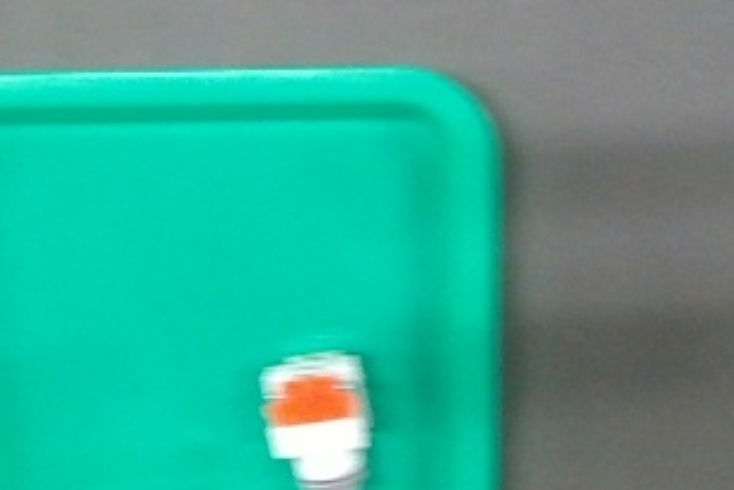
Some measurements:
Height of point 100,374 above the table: 0.0 cm
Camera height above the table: 38.6 cm
